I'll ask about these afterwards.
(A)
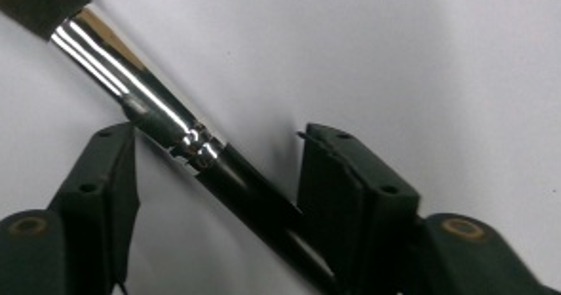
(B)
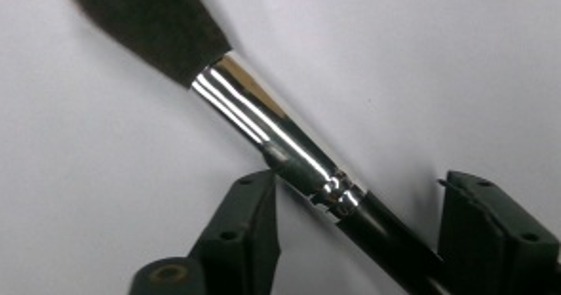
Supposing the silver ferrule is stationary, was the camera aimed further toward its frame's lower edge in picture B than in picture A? no
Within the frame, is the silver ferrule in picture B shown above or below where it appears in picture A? below
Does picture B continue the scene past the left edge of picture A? yes
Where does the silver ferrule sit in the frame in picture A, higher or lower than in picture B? higher
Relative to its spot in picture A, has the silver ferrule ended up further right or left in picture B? right
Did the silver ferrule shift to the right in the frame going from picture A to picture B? yes
